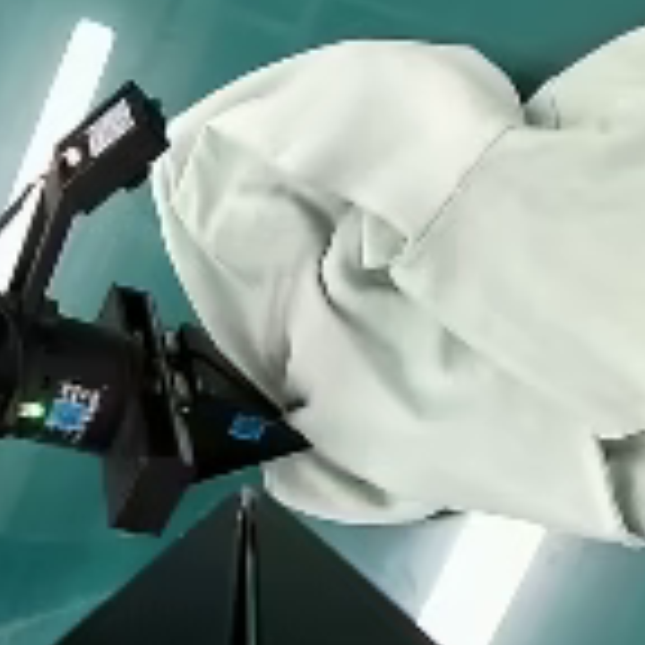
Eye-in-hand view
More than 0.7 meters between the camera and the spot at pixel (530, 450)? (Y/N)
N
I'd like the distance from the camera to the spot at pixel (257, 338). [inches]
21.8
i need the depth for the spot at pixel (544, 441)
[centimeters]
47.7
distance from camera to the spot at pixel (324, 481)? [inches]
20.7
